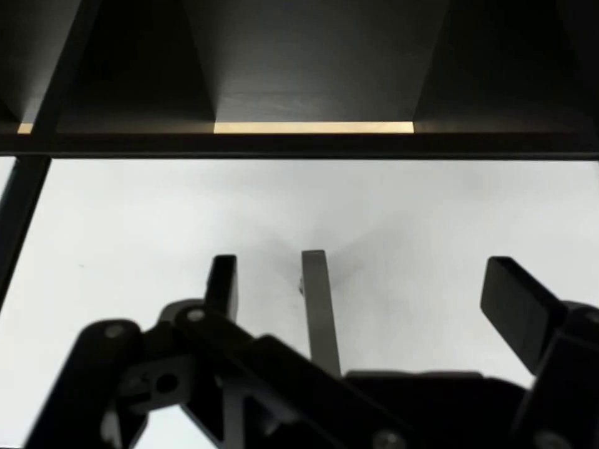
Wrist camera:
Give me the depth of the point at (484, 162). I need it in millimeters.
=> about 277 millimeters
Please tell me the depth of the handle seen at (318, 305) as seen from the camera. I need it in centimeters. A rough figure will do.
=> about 20 centimeters
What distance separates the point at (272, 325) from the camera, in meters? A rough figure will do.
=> about 0.23 meters
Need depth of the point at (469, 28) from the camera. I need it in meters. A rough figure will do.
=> about 0.51 meters
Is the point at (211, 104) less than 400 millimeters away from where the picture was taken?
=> no
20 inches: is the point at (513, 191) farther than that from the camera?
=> no
